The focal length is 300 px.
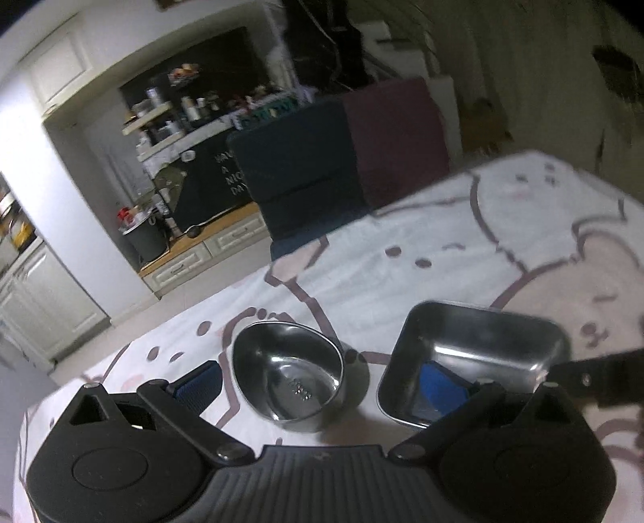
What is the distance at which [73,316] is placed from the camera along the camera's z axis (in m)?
1.734

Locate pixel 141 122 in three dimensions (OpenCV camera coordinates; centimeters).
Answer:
(-105.6, -101.6, 132.8)

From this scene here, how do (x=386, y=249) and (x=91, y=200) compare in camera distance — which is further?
(x=91, y=200)

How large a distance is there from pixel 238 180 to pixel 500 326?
6.068ft

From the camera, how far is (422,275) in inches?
12.49

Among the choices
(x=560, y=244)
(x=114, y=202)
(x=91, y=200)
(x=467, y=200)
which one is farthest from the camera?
(x=114, y=202)

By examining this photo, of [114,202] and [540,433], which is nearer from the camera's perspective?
[540,433]

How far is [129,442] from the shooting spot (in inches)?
2.14

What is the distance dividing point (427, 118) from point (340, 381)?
2023 millimetres

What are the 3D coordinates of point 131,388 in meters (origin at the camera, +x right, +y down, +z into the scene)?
(-0.254, 0.126, 0.332)

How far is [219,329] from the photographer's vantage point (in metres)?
0.356

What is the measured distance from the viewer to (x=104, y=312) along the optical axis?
1829 millimetres

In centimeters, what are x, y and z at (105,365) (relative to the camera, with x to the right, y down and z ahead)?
(-35.0, 11.5, 38.7)

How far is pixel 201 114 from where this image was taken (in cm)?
144.8

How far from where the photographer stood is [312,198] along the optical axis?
3.340 ft

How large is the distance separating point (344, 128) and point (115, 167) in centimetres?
179.8

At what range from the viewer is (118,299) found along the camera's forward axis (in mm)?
1801

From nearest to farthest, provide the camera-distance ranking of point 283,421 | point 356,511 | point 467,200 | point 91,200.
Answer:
point 356,511 < point 283,421 < point 467,200 < point 91,200

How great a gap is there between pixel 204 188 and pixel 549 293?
74.33 inches

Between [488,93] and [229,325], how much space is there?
316.4cm

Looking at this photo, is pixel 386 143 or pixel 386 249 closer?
pixel 386 249

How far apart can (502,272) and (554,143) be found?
8.527 feet

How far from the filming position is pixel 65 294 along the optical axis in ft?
5.298
